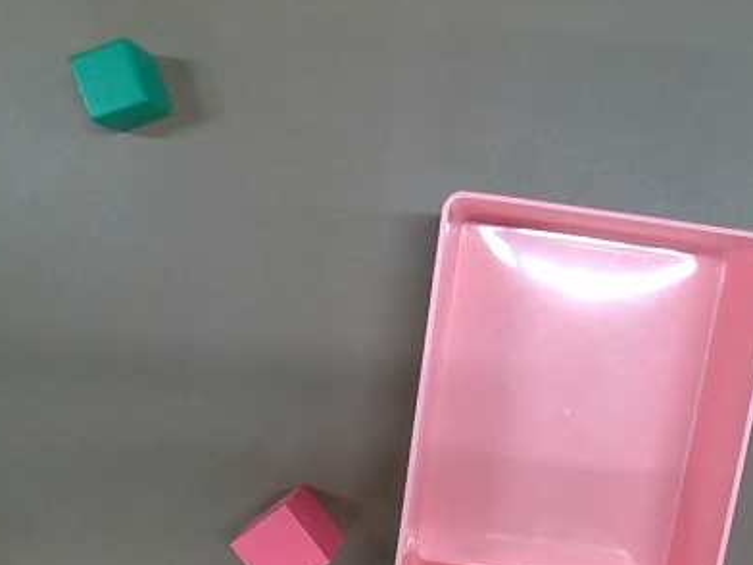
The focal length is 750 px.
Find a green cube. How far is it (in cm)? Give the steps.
Location: (118, 73)
Endpoints: (83, 99), (158, 71)
Size in pixels = √((158 − 83)² + (99 − 71)²) = 80 px
Physical size ≈ 6.2 cm
Distance = focal length × physical size / size in pixels = 750 × 6.2 / 80 = 58.1 cm
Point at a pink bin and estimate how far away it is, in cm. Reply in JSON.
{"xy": [596, 350], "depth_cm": 61.7}
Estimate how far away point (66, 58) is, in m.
0.606
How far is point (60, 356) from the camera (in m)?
0.648
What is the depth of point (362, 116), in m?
0.600
